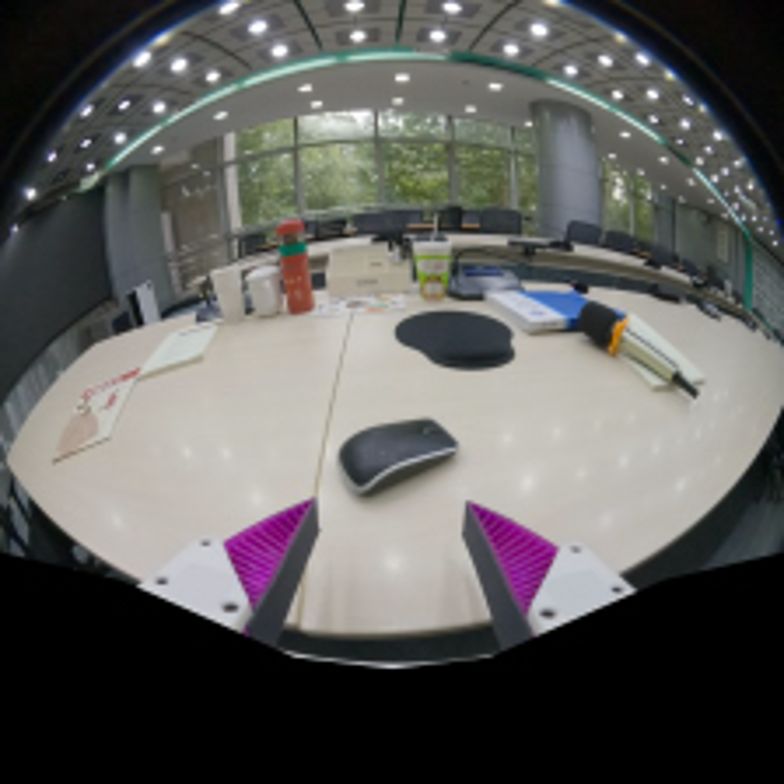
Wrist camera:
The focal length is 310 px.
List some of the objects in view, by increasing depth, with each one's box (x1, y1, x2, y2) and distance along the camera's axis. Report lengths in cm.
1. black computer mouse: [340, 420, 458, 494], 25.5 cm
2. black microphone: [578, 301, 700, 399], 41.2 cm
3. black mouse pad: [396, 312, 514, 371], 50.3 cm
4. blue and white book: [486, 290, 588, 332], 55.3 cm
5. red bottle: [276, 217, 315, 315], 59.7 cm
6. white paper cup: [210, 266, 245, 322], 62.0 cm
7. white paper cup: [248, 266, 284, 318], 63.1 cm
8. white box: [326, 245, 413, 298], 77.2 cm
9. black office chair: [315, 217, 346, 242], 271.2 cm
10. black office chair: [564, 220, 602, 245], 278.0 cm
11. black office chair: [438, 206, 462, 231], 281.2 cm
12. black office chair: [480, 206, 522, 234], 293.7 cm
13. black office chair: [602, 231, 634, 256], 302.4 cm
14. black office chair: [238, 231, 270, 259], 421.5 cm
15. black office chair: [161, 294, 203, 318], 481.6 cm

